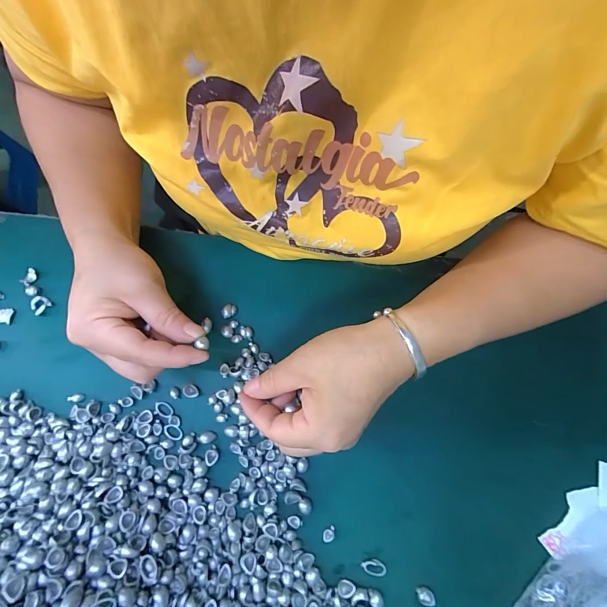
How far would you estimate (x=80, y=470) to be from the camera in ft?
0.815

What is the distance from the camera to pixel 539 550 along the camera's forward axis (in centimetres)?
24.2

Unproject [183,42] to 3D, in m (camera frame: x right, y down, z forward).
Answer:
(-0.060, -0.131, 0.165)

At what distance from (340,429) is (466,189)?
0.507ft

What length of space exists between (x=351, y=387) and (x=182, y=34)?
203mm

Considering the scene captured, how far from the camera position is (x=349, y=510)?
0.824 ft

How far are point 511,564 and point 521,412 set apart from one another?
0.110m

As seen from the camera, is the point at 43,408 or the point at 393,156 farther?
the point at 43,408

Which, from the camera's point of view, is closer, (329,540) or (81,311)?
(81,311)

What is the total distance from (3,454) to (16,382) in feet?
0.193

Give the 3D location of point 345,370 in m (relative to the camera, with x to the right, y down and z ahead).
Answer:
(0.025, 0.040, 0.194)

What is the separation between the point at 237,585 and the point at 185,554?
0.042m

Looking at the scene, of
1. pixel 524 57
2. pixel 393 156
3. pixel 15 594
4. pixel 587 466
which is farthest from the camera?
pixel 587 466

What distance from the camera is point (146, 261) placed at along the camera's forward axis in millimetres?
236

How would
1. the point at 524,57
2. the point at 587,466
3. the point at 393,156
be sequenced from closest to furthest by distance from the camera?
the point at 524,57
the point at 393,156
the point at 587,466

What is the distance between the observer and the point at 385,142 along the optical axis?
0.555 ft

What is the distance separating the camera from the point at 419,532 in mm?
245

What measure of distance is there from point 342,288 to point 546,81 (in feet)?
0.670

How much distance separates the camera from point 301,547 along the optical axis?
9.56 inches

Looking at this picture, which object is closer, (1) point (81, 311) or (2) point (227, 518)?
(1) point (81, 311)

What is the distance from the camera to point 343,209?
210 mm

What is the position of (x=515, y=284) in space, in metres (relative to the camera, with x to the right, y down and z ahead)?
(0.139, -0.013, 0.215)

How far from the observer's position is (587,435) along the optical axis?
26.6 centimetres
